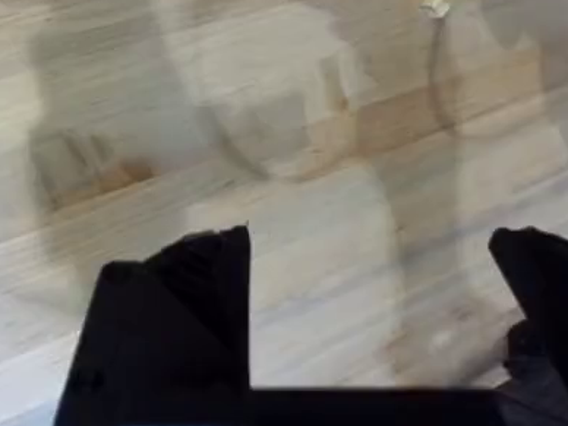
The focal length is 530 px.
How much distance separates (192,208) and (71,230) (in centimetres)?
8.7

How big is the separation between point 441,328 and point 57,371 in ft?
1.194

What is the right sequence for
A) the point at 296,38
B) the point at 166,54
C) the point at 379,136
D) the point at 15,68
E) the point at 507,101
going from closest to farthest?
the point at 15,68
the point at 166,54
the point at 296,38
the point at 379,136
the point at 507,101

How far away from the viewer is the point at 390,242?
1.600ft

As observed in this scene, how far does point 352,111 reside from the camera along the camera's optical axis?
431mm

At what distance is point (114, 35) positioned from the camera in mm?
336

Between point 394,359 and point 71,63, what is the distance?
15.63 inches

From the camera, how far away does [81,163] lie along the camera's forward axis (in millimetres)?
350

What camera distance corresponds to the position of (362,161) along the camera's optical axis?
45.0 centimetres

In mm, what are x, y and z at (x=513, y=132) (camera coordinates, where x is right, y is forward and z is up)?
(215, 515, 76)

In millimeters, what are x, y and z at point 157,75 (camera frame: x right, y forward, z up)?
(-86, 355, 93)

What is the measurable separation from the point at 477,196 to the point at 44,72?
1.290 ft

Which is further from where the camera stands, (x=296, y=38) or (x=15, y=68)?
(x=296, y=38)

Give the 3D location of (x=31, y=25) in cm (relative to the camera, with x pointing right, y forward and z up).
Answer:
(-15.4, 31.4, 11.4)

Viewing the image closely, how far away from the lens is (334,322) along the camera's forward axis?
1.596 ft

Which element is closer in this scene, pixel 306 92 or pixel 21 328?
pixel 21 328

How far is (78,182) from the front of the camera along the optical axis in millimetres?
352

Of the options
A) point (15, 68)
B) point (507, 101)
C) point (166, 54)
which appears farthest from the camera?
point (507, 101)

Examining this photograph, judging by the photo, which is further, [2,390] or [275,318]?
[275,318]

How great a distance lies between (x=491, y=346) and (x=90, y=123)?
474mm

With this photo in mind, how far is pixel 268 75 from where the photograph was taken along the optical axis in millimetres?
391

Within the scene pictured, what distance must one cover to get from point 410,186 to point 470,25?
5.67 inches

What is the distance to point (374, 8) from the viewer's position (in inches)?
16.26
